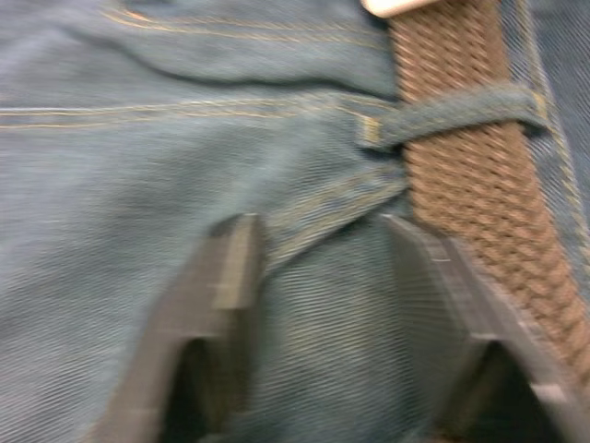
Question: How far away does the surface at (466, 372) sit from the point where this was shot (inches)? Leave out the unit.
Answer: 2.4

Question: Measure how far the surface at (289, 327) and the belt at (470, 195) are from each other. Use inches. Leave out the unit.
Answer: 2.2

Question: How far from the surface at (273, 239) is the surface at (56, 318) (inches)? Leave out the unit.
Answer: 2.3

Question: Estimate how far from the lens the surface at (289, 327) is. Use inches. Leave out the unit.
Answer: 3.6

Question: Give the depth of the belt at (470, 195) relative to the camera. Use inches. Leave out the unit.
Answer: 3.6

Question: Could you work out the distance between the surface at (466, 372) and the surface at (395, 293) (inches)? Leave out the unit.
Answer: 1.3

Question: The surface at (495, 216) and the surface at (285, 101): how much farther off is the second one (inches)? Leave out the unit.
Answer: 1.1

